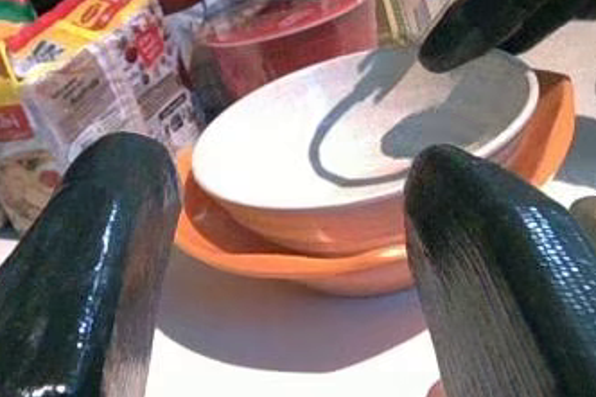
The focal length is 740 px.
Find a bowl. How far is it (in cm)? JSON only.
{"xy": [306, 158], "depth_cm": 39.4}
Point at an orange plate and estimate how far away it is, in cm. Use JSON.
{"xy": [210, 238], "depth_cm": 32.4}
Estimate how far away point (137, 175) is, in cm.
8.8
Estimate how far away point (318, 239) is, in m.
0.293
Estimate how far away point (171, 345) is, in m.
0.338
